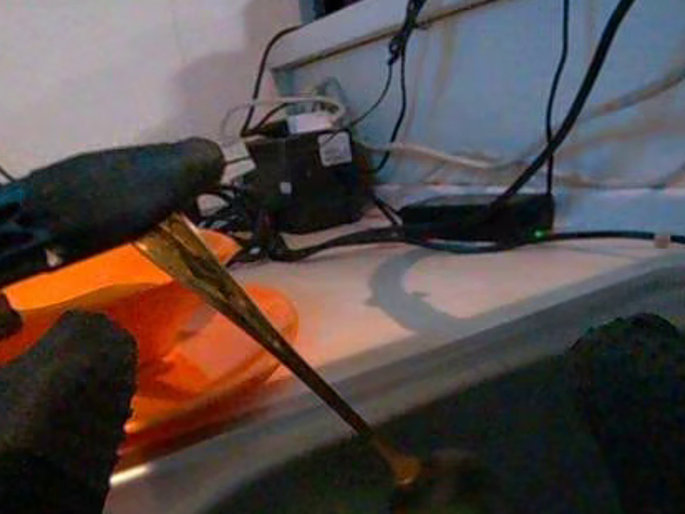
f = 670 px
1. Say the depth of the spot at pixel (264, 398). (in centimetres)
30.1
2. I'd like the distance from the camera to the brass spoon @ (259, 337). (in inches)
8.7
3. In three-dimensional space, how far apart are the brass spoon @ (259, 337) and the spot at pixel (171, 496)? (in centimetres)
7.1
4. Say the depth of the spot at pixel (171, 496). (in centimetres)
23.6
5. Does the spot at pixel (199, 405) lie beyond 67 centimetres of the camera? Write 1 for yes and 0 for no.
0
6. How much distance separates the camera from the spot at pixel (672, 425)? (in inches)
3.0
